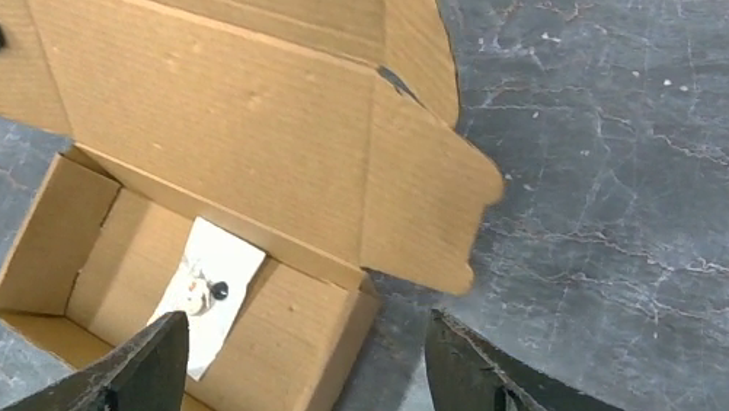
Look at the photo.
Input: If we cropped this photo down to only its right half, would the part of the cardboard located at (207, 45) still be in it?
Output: no
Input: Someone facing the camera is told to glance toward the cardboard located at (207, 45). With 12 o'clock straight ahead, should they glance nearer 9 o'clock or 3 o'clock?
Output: 3 o'clock
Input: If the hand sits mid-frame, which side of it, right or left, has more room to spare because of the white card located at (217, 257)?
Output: right
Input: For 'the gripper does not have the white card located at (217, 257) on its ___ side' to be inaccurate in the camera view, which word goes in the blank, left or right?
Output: left
